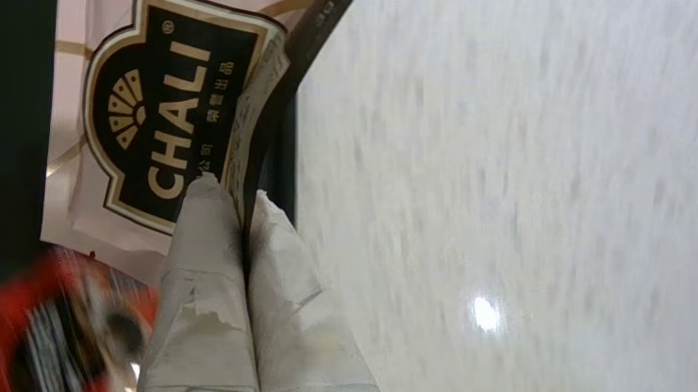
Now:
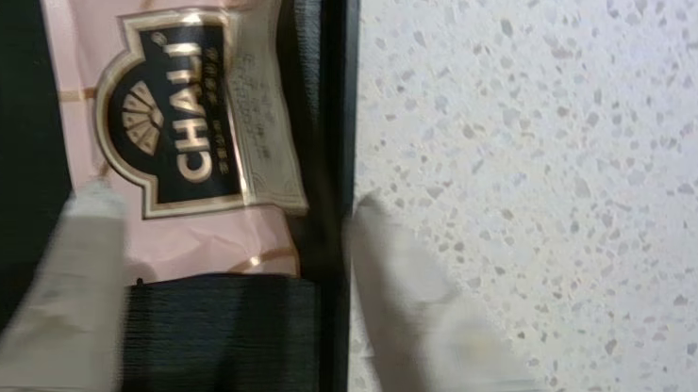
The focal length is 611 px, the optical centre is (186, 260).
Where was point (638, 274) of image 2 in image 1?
[607, 107]
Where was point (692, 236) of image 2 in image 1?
[671, 64]
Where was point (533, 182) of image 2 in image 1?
[498, 6]
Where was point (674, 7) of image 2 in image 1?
out of view
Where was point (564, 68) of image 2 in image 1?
out of view
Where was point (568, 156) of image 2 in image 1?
out of view
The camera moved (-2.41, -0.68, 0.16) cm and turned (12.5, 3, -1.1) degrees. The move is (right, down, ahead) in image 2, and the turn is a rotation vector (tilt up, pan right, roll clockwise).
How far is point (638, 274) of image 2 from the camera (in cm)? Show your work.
In image 1: (607, 107)
Lens distortion: small
Without the rotation = (607, 107) rotated by (-12.5, -3, 1.1) degrees = (552, 253)
Shift in x = 552 - 638 = -86 px
Pixels from centre = 552 - 186 = 366 px
Depth = (focal length * move right - pixels from centre * move ahead) / shift = (611 * (-2.41) - 366 * 0.16) / (-86) = (-1472.51 - 58.56) / (-86) = -1531.07 / (-86) = 17.8 cm
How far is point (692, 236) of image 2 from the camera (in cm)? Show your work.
In image 1: (671, 64)
Lens distortion: too large to triangulate
Estimated depth: about 17.4 cm
